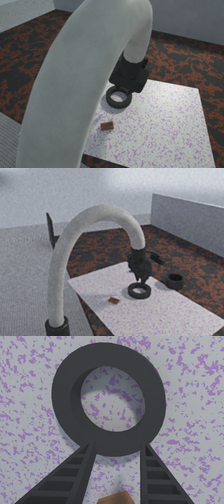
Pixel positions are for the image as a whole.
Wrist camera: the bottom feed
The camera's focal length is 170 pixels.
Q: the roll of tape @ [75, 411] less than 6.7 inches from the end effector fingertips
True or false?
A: True
